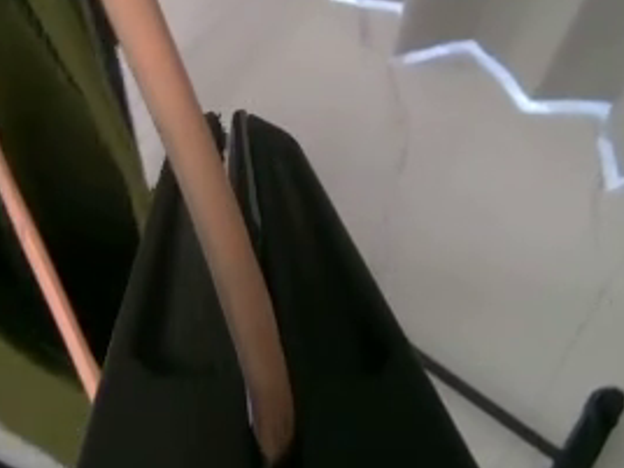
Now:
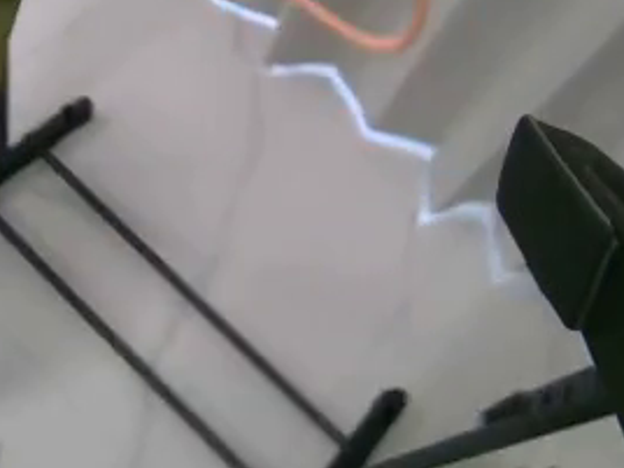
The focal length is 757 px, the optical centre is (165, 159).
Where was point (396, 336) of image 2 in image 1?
[600, 327]
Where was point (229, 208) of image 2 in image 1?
[386, 214]
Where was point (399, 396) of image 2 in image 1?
[615, 398]
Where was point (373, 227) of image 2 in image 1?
[552, 207]
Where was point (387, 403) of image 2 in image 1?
[602, 408]
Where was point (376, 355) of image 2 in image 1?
[579, 351]
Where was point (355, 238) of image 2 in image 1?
[532, 224]
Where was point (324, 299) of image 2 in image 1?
[509, 297]
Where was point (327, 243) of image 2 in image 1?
[501, 234]
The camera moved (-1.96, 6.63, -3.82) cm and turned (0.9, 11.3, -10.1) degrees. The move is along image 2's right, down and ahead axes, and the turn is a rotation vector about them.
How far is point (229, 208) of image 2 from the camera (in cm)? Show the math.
Same point in image 1: (386, 214)
Lens distortion: small
Corrected for the turn = (386, 214) rotated by (-0.9, -11.3, 10.1) degrees = (218, 248)
Disparity in y = 248 - 208 = 40 px
Pixels from centre = 248 - 159 = 89 px
Depth = (focal length * move down - pixels from centre * move ahead) / disparity = (757 * 6.63 - 89 * (-3.82)) / 40 = (5018.91 - (-339.98)) / 40 = 5358.89 / 40 = 134.0 cm
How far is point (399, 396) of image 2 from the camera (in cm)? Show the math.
Same point in image 1: (615, 398)
Lens distortion: small
Corrected for the turn = (615, 398) rotated by (-0.9, -11.3, 10.1) degrees = (390, 447)
Disparity in y = 447 - 396 = 51 px
Pixels from centre = 447 - 159 = 288 px
Depth = (focal length * move down - pixels from centre * move ahead) / disparity = (757 * 6.63 - 288 * (-3.82)) / 51 = (5018.91 - (-1100.16)) / 51 = 6119.07 / 51 = 120.0 cm
